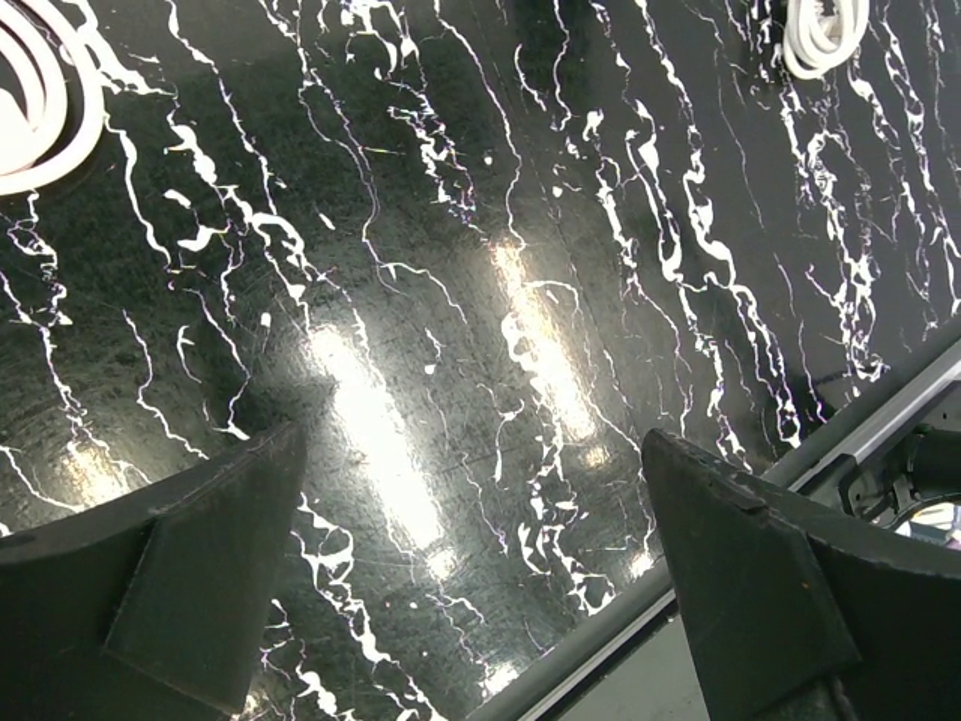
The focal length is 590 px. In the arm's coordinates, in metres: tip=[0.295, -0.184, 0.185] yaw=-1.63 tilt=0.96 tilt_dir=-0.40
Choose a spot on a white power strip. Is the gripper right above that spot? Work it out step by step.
White power strip: at (822, 41)
Spot straight below the gripper: (333, 406)
Offset right in the image ≈ 0.330 m
Offset up in the image ≈ 0.261 m
Image right, in the arm's axes = (cos(yaw), sin(yaw)) = (cos(-1.63), sin(-1.63)) = (-0.059, -0.998)
Image up, in the arm's axes = (-sin(yaw), cos(yaw)) = (0.998, -0.059)
Move = offset right · image right + offset up · image up = 0.330 · (-0.059, -0.998) + 0.261 · (0.998, -0.059) = (0.241, -0.345) m
New position = tip + move = (0.295, -0.184) + (0.241, -0.345) = (0.536, -0.529) m
Distance to move = √(0.241² + (-0.345)²) = 0.421 m
Lined up (within 0.02 m)? 0.421 ≥ 0.02, so no
